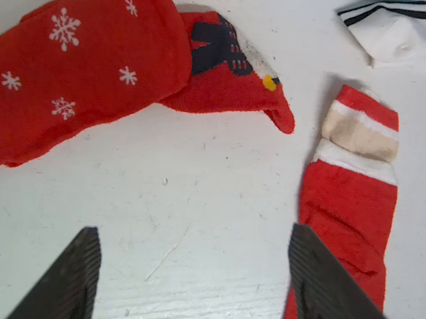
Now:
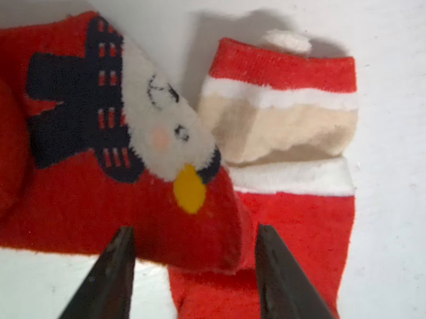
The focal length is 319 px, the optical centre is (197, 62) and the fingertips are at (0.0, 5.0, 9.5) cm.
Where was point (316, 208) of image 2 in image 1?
[378, 189]
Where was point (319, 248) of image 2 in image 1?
[377, 217]
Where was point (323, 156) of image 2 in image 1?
[383, 160]
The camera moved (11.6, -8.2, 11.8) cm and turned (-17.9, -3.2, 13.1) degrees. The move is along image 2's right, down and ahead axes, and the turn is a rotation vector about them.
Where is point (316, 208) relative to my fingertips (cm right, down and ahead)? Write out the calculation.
Same point in image 1: (378, 189)
Lens distortion: small
With the camera's turn undone = (378, 189) rotated by (17.9, 3.2, -13.1) degrees = (405, 42)
Shift in y = 42 − 208 = -166 px
Pixels from centre = 42 − 62 = -20 px
Depth = (focal length × move down − pixels from centre × move ahead) ÷ shift = (319 × (-8.2) − (-20) × 11.8) ÷ (-166) = (-2615.8 − (-236)) ÷ (-166) = -2379.8 ÷ (-166) = 14.3 cm
Right of the camera ≈ 5.4 cm
Down from the camera ≈ 6.2 cm
From the fingertips = (right, down, depth) − fingertips = (5.4, 6.2, 14.3) − (0.0, 5.0, 9.5) = (5.4, 1.2, 4.8) cm
Would the fingertips close on that exact spot? no
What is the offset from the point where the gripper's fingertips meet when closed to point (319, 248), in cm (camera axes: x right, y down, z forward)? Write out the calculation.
Same point in image 1: (377, 217)
Lens distortion: small
With the camera's turn undone = (377, 217) rotated by (17.9, 3.2, -13.1) degrees = (405, 68)
Shift in y = 68 − 248 = -180 px
Pixels from centre = 68 − 62 = 6 px
Depth = (focal length × move down − pixels from centre × move ahead) ÷ shift = (319 × (-8.2) − 6 × 11.8) ÷ (-180) = (-2615.8 − 70.8) ÷ (-180) = -2686.6 ÷ (-180) = 14.9 cm
Right of the camera ≈ 5.7 cm
Down from the camera ≈ 8.1 cm
From the fingertips = (right, down, depth) − fingertips = (5.7, 8.1, 14.9) − (0.0, 5.0, 9.5) = (5.7, 3.1, 5.4) cm
Would the fingertips close on that exact spot? no
